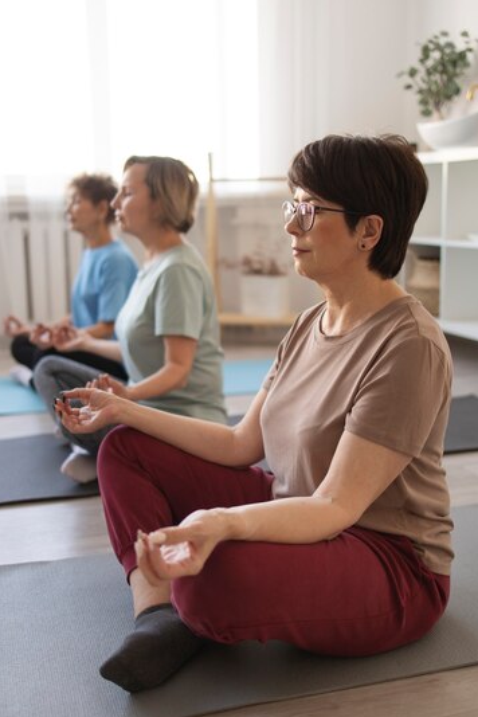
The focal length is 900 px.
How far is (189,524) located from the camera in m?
1.30

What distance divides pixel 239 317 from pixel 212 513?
3.71m

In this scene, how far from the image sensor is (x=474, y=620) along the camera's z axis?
172 centimetres

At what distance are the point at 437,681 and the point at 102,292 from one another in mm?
2033

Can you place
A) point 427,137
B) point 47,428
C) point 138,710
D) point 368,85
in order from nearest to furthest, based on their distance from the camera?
point 138,710 < point 47,428 < point 427,137 < point 368,85

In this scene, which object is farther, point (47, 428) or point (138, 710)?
point (47, 428)

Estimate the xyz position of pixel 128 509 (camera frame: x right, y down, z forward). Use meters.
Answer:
(-0.21, 0.28, 1.66)

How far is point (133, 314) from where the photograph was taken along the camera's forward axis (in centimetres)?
254

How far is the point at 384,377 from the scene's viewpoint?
1.41m

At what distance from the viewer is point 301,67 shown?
5023mm

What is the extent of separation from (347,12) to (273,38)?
20.4 inches

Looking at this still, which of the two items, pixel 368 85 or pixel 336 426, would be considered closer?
pixel 336 426

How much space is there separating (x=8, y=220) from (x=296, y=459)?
11.8ft

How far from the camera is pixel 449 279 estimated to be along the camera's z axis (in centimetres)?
453

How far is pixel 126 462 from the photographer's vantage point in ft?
5.59

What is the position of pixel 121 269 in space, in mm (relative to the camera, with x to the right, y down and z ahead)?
(-416, -316, 3184)

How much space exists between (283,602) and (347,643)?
19cm

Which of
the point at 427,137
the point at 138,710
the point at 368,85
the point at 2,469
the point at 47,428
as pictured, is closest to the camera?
the point at 138,710

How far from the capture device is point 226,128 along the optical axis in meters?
5.00

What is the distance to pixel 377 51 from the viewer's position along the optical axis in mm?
5275

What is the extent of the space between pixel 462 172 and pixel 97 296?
6.97ft

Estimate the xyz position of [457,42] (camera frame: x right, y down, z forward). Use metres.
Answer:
(1.16, -1.68, 4.83)
